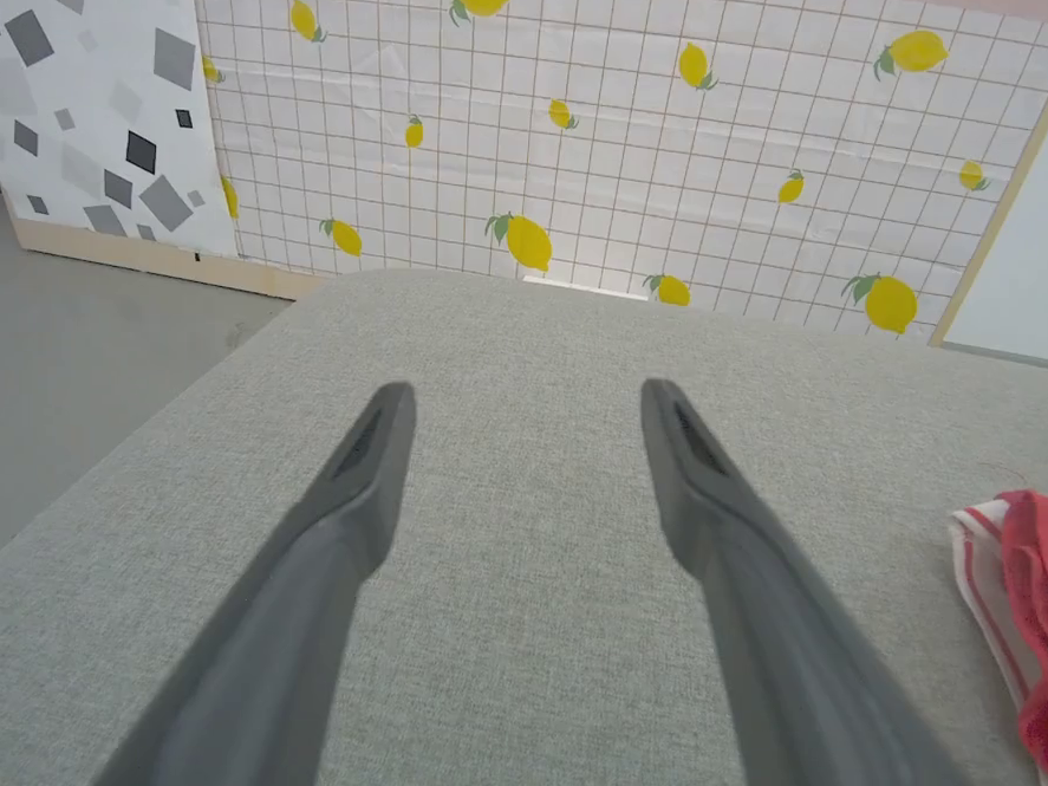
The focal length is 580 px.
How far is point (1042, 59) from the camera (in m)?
0.711
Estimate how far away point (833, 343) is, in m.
0.434
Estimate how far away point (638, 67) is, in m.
0.819
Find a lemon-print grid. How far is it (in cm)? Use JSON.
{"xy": [755, 271], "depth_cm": 93.5}
